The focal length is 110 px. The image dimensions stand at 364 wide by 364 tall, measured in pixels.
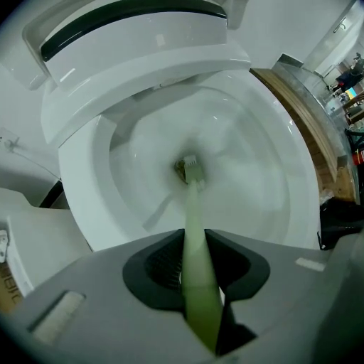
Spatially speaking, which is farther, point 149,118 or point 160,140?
point 160,140

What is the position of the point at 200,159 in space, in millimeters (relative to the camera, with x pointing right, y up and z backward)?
(56, 68, -315)

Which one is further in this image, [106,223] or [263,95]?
[263,95]

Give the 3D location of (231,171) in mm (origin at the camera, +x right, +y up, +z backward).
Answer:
(128, 27, -259)

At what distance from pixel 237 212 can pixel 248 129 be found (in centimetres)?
19.4

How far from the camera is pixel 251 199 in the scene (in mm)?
217

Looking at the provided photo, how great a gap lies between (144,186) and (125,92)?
174mm

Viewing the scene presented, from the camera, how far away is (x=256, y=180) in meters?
0.212

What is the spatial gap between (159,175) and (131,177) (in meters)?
0.080

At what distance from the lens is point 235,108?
0.189m

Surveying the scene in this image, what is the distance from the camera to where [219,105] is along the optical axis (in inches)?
8.31

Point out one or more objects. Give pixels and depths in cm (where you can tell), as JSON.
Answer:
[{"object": "white ceramic toilet bowl", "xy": [276, 191], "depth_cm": 16.3}, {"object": "pale green plastic toilet brush", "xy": [192, 202]}]

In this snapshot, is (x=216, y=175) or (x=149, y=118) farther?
(x=216, y=175)

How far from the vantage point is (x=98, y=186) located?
0.362ft

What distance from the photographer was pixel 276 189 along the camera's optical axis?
6.48 inches

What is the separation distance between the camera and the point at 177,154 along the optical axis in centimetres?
31.7

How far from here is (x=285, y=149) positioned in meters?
0.130

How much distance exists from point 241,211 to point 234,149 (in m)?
0.153
